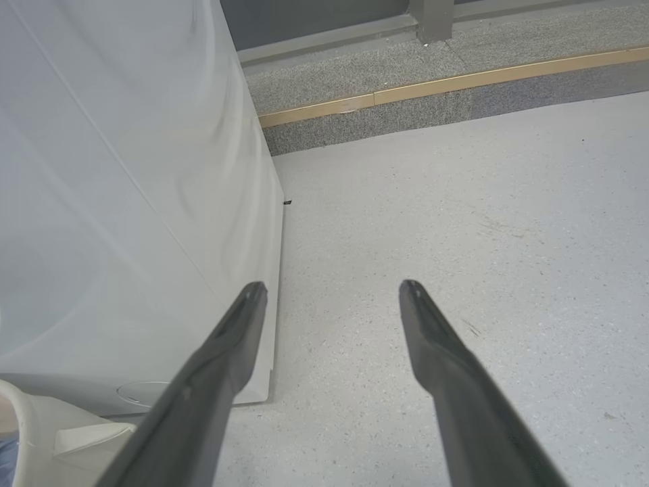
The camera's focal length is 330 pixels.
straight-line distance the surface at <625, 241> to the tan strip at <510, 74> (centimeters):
45.4
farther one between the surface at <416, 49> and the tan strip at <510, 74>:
surface at <416, 49>
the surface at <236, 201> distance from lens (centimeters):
42.9
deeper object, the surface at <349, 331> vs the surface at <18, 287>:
surface at <349, 331>
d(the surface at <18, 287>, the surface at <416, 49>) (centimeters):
97.0
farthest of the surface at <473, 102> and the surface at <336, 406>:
surface at <473, 102>
